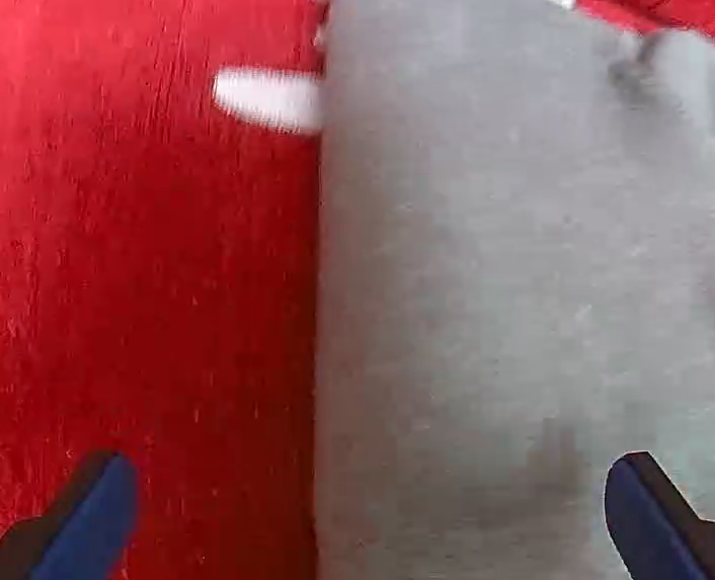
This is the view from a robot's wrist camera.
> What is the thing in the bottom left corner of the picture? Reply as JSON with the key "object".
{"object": "gripper finger"}
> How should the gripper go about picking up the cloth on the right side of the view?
Pinch a fold or a free edge of the cloth between the fingers and lift it slowly so it doesn't slip or drag.
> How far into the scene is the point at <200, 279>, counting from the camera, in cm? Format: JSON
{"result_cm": 17.7}
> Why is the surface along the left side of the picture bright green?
It isn't green; the surface along the left side is red.
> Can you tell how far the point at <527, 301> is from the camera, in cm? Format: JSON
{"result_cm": 15.3}
